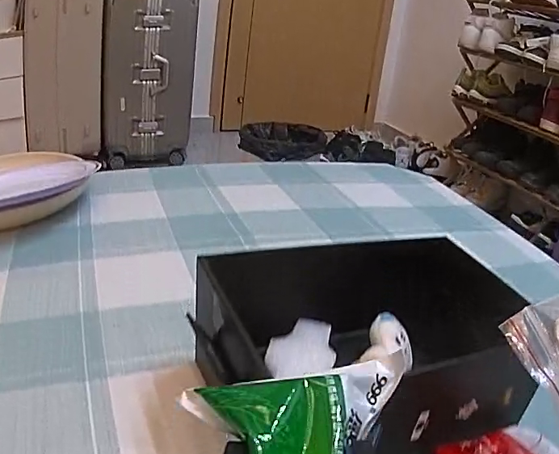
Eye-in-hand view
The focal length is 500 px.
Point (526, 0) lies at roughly 1.4 m from the camera.
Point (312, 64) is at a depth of 2.5 m.
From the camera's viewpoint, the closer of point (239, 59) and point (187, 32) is point (187, 32).
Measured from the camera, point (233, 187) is 0.6 m away.
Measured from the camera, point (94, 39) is 1.7 m away.
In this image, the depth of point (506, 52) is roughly 1.5 m.
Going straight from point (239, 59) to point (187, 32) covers 0.7 m.
